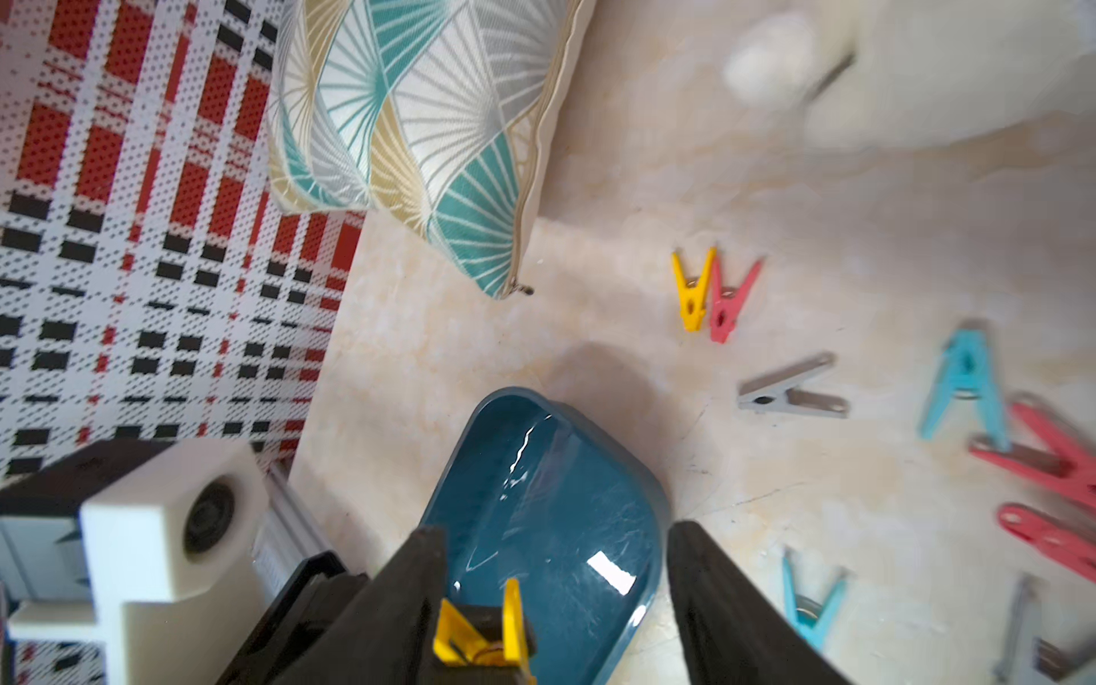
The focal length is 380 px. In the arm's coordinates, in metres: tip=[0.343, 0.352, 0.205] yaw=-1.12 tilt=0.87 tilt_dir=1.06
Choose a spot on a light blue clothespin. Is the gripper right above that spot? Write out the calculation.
Light blue clothespin: pixel (964, 379)
Where the gripper would land: (727, 478)
Offset right in the picture ≈ 0.117 m
Offset up in the picture ≈ 0.052 m
Picture right, in the arm's axes = (cos(yaw), sin(yaw)) = (cos(-1.12), sin(-1.12)) = (0.436, -0.900)
Picture up, in the arm's axes = (-sin(yaw), cos(yaw)) = (0.900, 0.436)
Move = offset right × picture right + offset up × picture up = 0.117 × (0.436, -0.900) + 0.052 × (0.900, 0.436) = (0.098, -0.083) m
New position = tip + move = (0.343, 0.352) + (0.098, -0.083) = (0.441, 0.269) m
Length of the move = √(0.098² + (-0.083)²) = 0.128 m
Lined up (within 0.02 m)? 0.128 ≥ 0.02, so no
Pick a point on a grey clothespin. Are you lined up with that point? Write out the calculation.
Grey clothespin: pixel (770, 393)
Where the gripper would land: (727, 478)
Offset right in the picture ≈ 0.031 m
Offset up in the picture ≈ 0.050 m
Picture right, in the arm's axes = (cos(yaw), sin(yaw)) = (cos(-1.12), sin(-1.12)) = (0.436, -0.900)
Picture up, in the arm's axes = (-sin(yaw), cos(yaw)) = (0.900, 0.436)
Move = offset right × picture right + offset up × picture up = 0.031 × (0.436, -0.900) + 0.050 × (0.900, 0.436) = (0.059, -0.006) m
New position = tip + move = (0.343, 0.352) + (0.059, -0.006) = (0.402, 0.346) m
Length of the move = √(0.059² + (-0.006)²) = 0.059 m
Lined up (within 0.02 m)? 0.059 ≥ 0.02, so no
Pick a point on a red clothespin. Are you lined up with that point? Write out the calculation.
Red clothespin: pixel (725, 305)
Where the gripper would land: (727, 478)
Offset right in the picture ≈ 0.010 m
Offset up in the picture ≈ 0.104 m
Picture right, in the arm's axes = (cos(yaw), sin(yaw)) = (cos(-1.12), sin(-1.12)) = (0.436, -0.900)
Picture up, in the arm's axes = (-sin(yaw), cos(yaw)) = (0.900, 0.436)
Move = offset right × picture right + offset up × picture up = 0.010 × (0.436, -0.900) + 0.104 × (0.900, 0.436) = (0.098, 0.036) m
New position = tip + move = (0.343, 0.352) + (0.098, 0.036) = (0.441, 0.388) m
Length of the move = √(0.098² + 0.036²) = 0.104 m
Lined up (within 0.02 m)? 0.104 ≥ 0.02, so no
